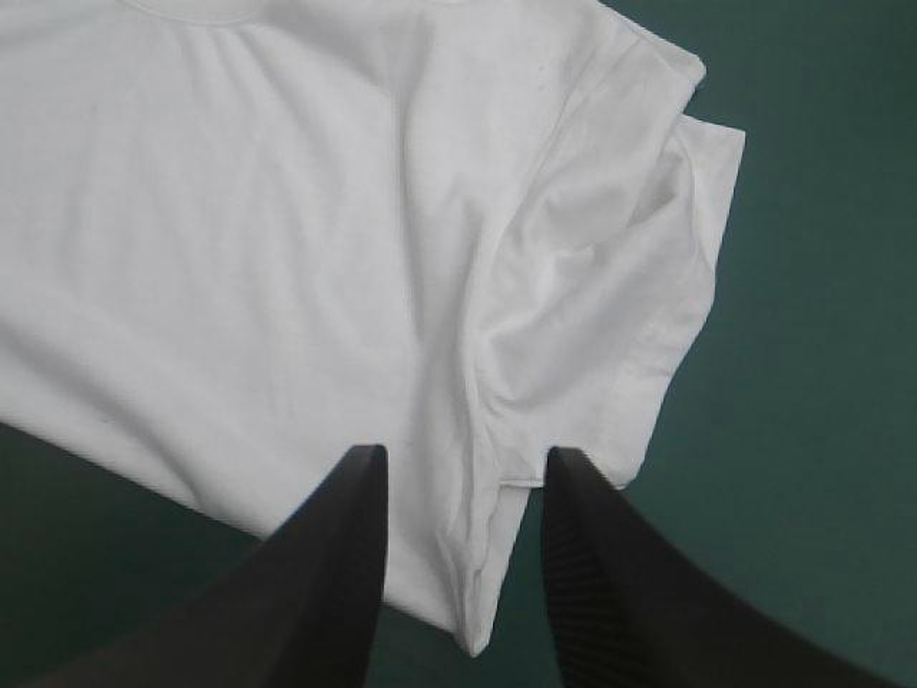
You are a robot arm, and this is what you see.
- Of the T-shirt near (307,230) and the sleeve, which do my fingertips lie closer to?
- the sleeve
